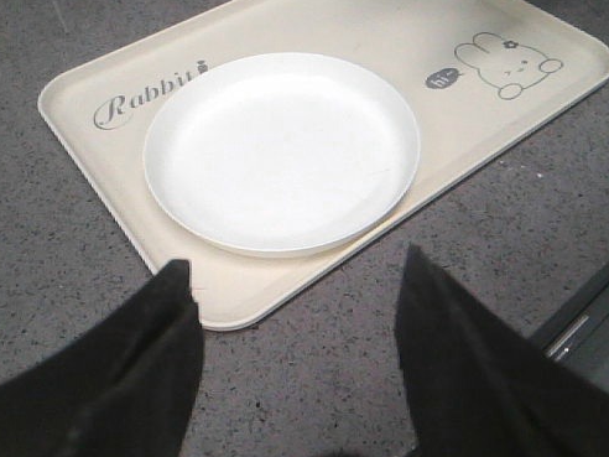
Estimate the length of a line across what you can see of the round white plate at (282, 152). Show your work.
Real size ~ 18.0 cm
Edge pixels: (144, 154), (418, 154)
Size in the image = 418 - 144 = 274 px
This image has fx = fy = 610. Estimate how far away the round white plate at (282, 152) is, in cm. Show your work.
Depth = focal length * real size / size in the image = 610 * 18.0 / 274 = 40.1 cm
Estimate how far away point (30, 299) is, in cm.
35.2
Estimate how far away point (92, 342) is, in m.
0.084
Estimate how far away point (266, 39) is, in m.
0.508
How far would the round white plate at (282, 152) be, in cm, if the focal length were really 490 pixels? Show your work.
Depth = focal length * real size / size in the image = 490 * 18.0 / 274 = 32.2 cm
